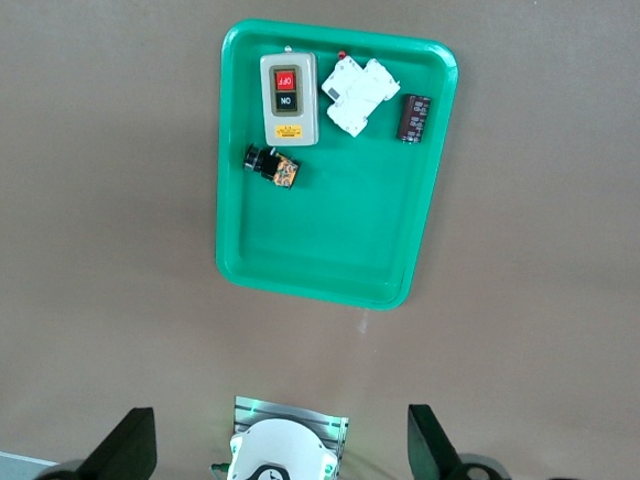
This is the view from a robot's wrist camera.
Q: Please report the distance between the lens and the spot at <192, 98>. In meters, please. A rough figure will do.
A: The depth is 0.53 m.
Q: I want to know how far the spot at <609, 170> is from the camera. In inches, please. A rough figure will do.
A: Around 20 in.
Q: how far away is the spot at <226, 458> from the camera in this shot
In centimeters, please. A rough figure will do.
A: Depth: 78 cm.
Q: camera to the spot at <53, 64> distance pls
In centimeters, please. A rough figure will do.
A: I'd estimate 54 cm.
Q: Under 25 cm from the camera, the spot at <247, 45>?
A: No
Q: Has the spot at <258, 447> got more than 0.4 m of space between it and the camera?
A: Yes
